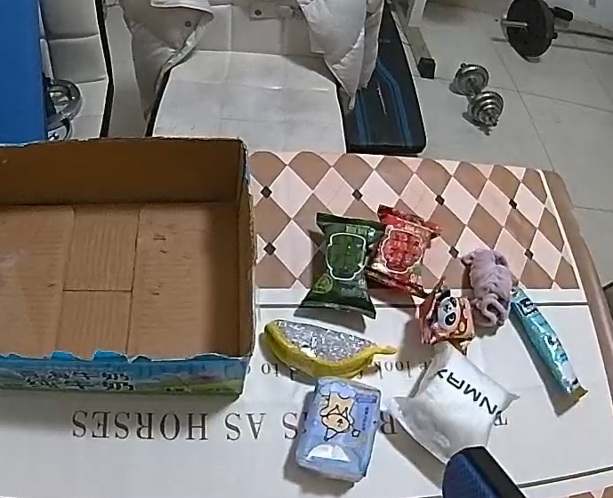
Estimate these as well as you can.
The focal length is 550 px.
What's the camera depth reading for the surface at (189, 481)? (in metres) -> Approximately 0.51 m.
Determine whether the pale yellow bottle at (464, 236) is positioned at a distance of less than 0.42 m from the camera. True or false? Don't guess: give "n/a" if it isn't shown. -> n/a
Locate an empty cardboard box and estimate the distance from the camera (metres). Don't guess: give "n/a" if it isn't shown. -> (85, 266), 0.61 m
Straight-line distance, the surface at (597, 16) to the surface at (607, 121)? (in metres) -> Approximately 0.79 m.
